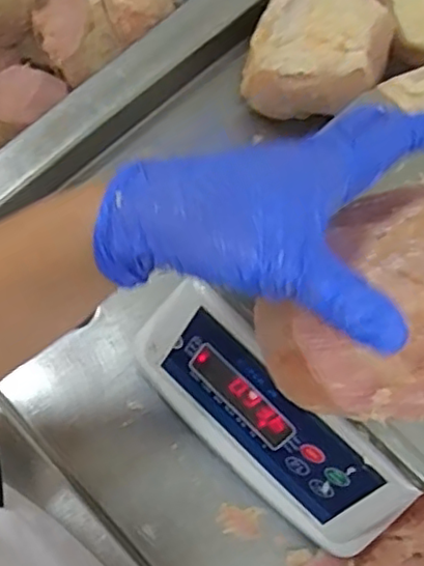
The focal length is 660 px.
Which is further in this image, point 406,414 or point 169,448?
point 169,448

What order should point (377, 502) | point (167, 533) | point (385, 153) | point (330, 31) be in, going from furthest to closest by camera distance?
point (330, 31) → point (167, 533) → point (377, 502) → point (385, 153)

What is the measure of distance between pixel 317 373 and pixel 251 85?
31.4 cm

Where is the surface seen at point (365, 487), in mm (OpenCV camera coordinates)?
(101, 134, 427)

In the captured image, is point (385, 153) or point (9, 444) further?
point (9, 444)

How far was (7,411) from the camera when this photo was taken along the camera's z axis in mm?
478

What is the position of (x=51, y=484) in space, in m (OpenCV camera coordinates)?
(-0.116, 0.146, 0.462)

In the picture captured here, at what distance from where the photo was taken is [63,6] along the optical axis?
2.798 ft

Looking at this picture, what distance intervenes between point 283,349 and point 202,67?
0.35m

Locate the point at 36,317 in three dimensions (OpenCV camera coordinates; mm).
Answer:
(-81, 16, 302)

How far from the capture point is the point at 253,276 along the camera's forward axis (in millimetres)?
271

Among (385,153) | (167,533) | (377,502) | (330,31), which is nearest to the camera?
(385,153)

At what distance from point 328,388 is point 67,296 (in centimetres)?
13.3

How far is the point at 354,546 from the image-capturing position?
464 millimetres

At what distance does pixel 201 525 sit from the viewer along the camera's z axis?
499mm

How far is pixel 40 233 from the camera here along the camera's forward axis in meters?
0.28

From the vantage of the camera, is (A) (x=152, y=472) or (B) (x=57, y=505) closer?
(B) (x=57, y=505)

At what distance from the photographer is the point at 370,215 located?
0.33 metres

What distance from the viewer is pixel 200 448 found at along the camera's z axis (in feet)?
1.70

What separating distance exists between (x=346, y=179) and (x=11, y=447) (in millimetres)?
317

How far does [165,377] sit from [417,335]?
0.22 metres

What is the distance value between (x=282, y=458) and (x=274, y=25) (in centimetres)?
35.3

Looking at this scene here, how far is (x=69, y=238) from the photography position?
28.4cm
